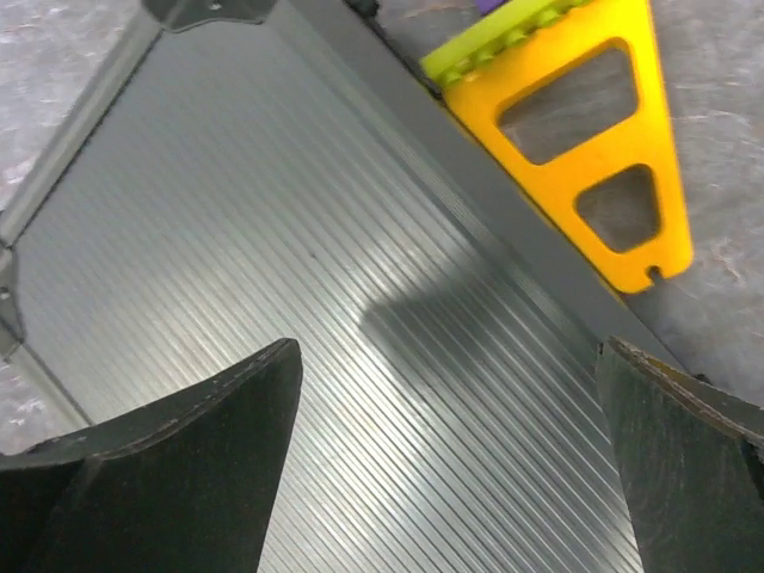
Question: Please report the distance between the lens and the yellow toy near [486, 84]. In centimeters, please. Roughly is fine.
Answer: 23cm

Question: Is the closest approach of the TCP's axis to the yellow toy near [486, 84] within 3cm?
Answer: Yes

